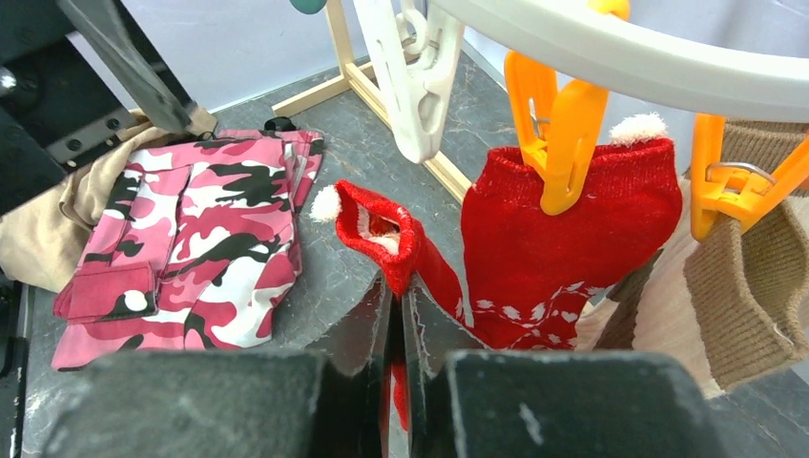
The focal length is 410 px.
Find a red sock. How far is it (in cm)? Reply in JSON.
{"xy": [380, 231], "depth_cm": 14.0}
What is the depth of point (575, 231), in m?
0.16
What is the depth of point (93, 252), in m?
0.49
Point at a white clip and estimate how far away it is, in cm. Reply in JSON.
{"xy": [417, 83], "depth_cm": 11.8}
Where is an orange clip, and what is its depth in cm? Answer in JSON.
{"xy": [736, 191], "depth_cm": 13.8}
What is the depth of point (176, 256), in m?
0.48
